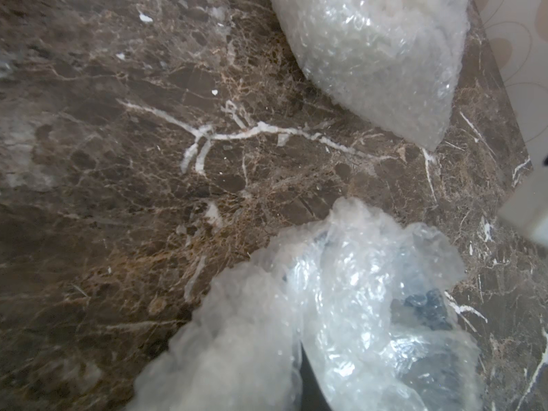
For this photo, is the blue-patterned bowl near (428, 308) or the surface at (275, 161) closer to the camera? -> the blue-patterned bowl near (428, 308)
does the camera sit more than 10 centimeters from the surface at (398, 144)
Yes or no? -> yes
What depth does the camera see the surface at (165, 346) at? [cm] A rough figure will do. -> 11 centimeters
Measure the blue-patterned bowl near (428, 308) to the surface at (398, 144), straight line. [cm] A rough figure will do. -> 16 centimeters
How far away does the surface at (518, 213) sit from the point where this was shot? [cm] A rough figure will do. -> 34 centimeters
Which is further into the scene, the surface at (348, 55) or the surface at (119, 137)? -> the surface at (348, 55)
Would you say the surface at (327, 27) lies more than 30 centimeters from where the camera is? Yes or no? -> no
